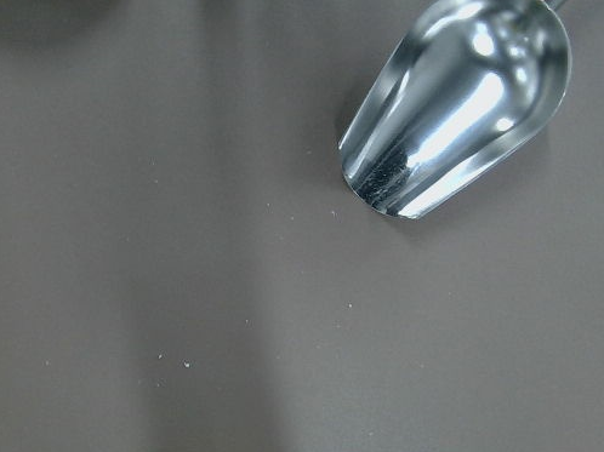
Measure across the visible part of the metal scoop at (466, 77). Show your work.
Physical size ≈ 9.9 cm
Edge pixels: (408, 31), (536, 133)
Size in the image = √((536 − 408)² + (133 − 31)²) = 164 px
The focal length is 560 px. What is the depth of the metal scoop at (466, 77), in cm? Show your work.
Depth = focal length × physical size / size in the image = 560 × 9.9 / 164 = 33.8 cm
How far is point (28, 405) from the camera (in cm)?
39.4
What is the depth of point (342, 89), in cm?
37.3
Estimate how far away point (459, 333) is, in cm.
37.1
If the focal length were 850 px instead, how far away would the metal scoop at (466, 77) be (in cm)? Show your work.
Depth = focal length × physical size / size in the image = 850 × 9.9 / 164 = 51.3 cm
